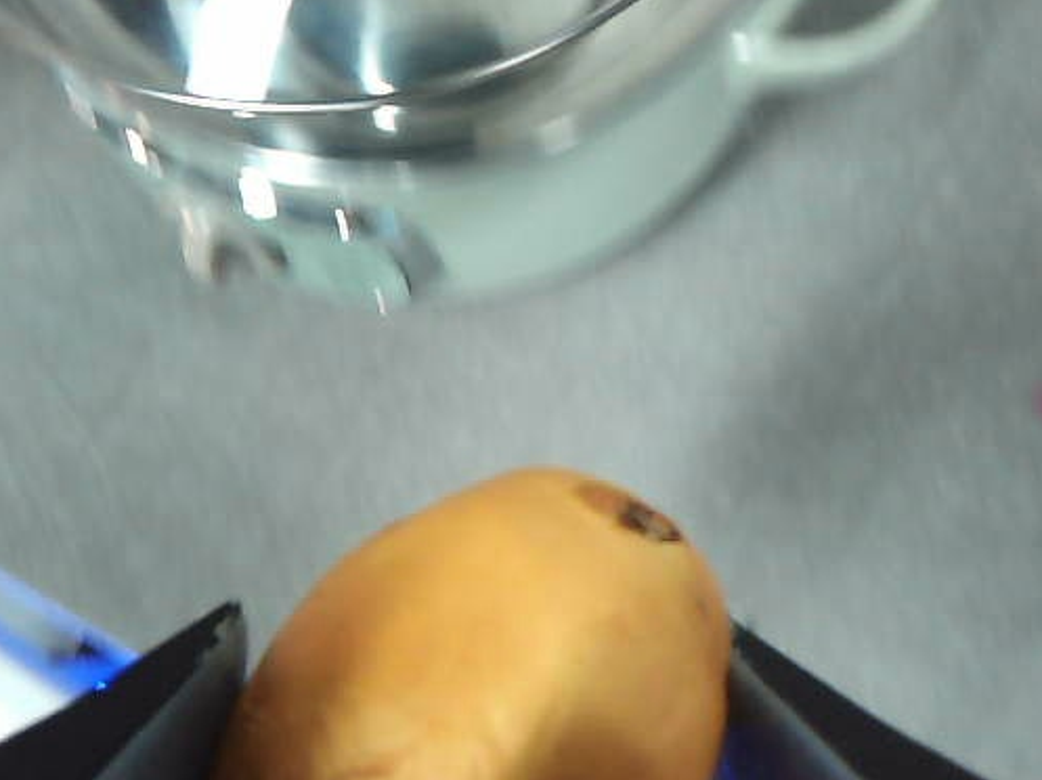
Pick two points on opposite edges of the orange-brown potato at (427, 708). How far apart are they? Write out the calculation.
Actual span ≈ 5.6 cm
Edges: (237, 708), (726, 708)
Apparent span = 726 − 237 = 489 px
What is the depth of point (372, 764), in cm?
9.1
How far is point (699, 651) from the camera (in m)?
0.106
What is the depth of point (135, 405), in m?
0.378
